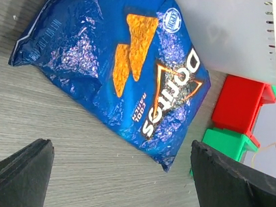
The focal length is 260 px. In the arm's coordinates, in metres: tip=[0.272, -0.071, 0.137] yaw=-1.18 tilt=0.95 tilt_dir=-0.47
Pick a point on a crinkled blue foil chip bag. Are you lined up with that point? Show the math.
Crinkled blue foil chip bag: pixel (119, 62)
Where the gripper would land if lowered straight down: (17, 101)
Gap right in the picture ≈ 0.100 m
Gap up in the picture ≈ 0.027 m
Picture right, in the arm's axes = (cos(yaw), sin(yaw)) = (cos(-1.18), sin(-1.18)) = (0.381, -0.925)
Picture up, in the arm's axes = (-sin(yaw), cos(yaw)) = (0.925, 0.381)
Move = gap right × picture right + gap up × picture up = 0.100 × (0.381, -0.925) + 0.027 × (0.925, 0.381) = (0.063, -0.082) m
Goal = tip + move = (0.272, -0.071) + (0.063, -0.082) = (0.335, -0.153) m
Distance to move = √(0.063² + (-0.082)²) = 0.103 m
Lined up (within 0.02 m)? 0.103 ≥ 0.02, so no
